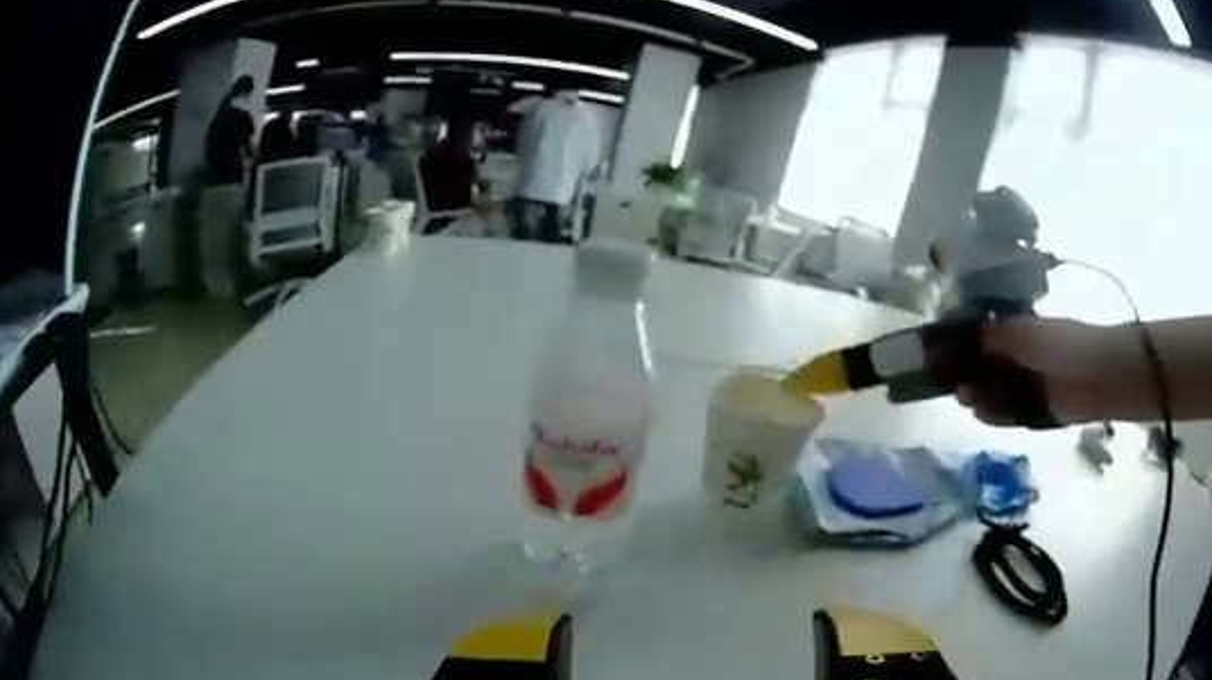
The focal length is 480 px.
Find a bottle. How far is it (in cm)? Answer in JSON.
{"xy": [591, 421], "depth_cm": 18.3}
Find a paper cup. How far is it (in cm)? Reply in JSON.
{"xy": [760, 423], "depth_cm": 26.4}
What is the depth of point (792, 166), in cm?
417.2
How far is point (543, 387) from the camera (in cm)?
18.4
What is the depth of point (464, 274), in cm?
69.1
